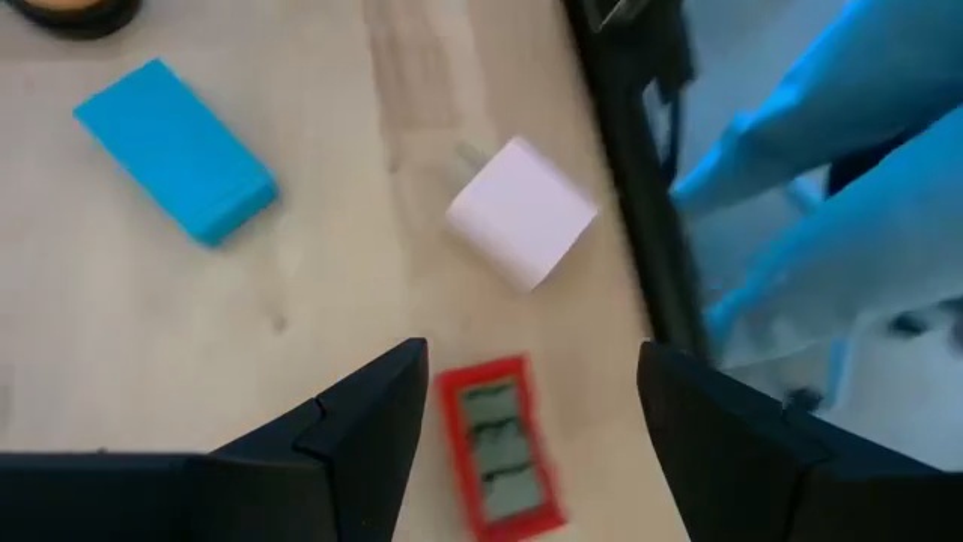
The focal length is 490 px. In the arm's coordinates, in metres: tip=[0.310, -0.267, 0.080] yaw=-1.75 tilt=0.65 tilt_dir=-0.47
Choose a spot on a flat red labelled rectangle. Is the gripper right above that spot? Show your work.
Flat red labelled rectangle: pixel (497, 450)
Going straight down, the gripper lands at: (472, 381)
Gap right in the image: about 0.008 m
Gap up in the image: about -0.024 m
Image right, in the arm's axes = (cos(yaw), sin(yaw)) = (cos(-1.75), sin(-1.75)) = (-0.178, -0.984)
Image up, in the arm's axes = (-sin(yaw), cos(yaw)) = (0.984, -0.178)
Move = gap right * image right + gap up * image up = 0.008 * (-0.178, -0.984) + (-0.024) * (0.984, -0.178) = (-0.025, -0.004) m
Target = tip + move = (0.310, -0.267) + (-0.025, -0.004) = (0.285, -0.271) m
Length of the move = sqrt((-0.025)^2 + (-0.004)^2) = 0.025 m
Lined up (within 0.02 m)? 0.025 >= 0.02, so no
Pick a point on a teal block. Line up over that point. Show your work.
Teal block: pixel (178, 148)
Going straight down, the gripper lands at: (472, 381)
Gap right in the image: about -0.107 m
Gap up in the image: about 0.077 m
Image right, in the arm's axes = (cos(yaw), sin(yaw)) = (cos(-1.75), sin(-1.75)) = (-0.178, -0.984)
Image up, in the arm's axes = (-sin(yaw), cos(yaw)) = (0.984, -0.178)
Move = gap right * image right + gap up * image up = -0.107 * (-0.178, -0.984) + 0.077 * (0.984, -0.178) = (0.095, 0.092) m
Target = tip + move = (0.310, -0.267) + (0.095, 0.092) = (0.405, -0.175) m
Length of the move = sqrt(0.095^2 + 0.092^2) = 0.132 m
Lined up before moving (within 0.02 m)? 0.132 >= 0.02, so no
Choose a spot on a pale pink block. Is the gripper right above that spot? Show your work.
Pale pink block: pixel (518, 211)
Going straight down, the gripper lands at: (472, 381)
Gap right in the image: about 0.013 m
Gap up in the image: about 0.060 m
Image right, in the arm's axes = (cos(yaw), sin(yaw)) = (cos(-1.75), sin(-1.75)) = (-0.178, -0.984)
Image up, in the arm's axes = (-sin(yaw), cos(yaw)) = (0.984, -0.178)
Move = gap right * image right + gap up * image up = 0.013 * (-0.178, -0.984) + 0.060 * (0.984, -0.178) = (0.057, -0.023) m
Target = tip + move = (0.310, -0.267) + (0.057, -0.023) = (0.367, -0.290) m
Length of the move = sqrt(0.057^2 + (-0.023)^2) = 0.061 m
Lined up (within 0.02 m)? 0.061 >= 0.02, so no
